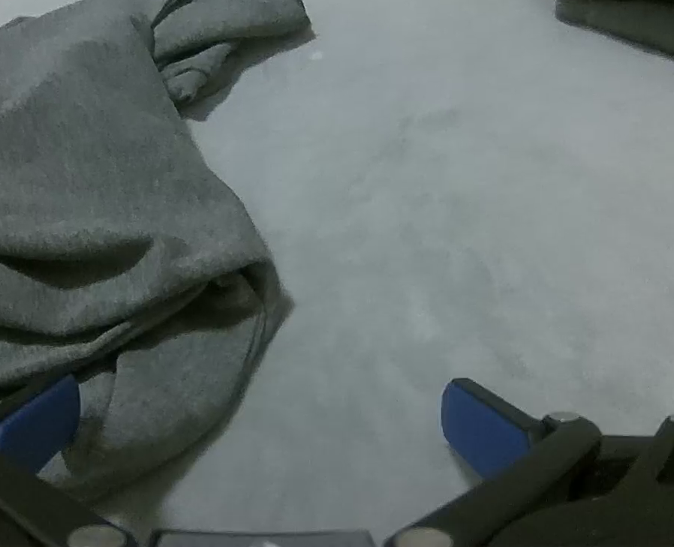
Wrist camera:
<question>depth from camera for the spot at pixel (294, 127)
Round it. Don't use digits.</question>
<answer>Twenty-four centimetres</answer>
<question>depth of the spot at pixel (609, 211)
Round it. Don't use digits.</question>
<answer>Twenty centimetres</answer>
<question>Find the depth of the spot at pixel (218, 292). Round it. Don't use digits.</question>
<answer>Eighteen centimetres</answer>
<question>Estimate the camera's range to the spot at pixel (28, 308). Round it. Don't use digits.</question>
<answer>Fifteen centimetres</answer>
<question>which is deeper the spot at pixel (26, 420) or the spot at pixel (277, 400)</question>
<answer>The spot at pixel (277, 400)</answer>
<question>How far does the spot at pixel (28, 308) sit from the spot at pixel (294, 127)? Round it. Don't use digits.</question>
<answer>Fourteen centimetres</answer>
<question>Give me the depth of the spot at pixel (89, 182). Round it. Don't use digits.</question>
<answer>Eighteen centimetres</answer>
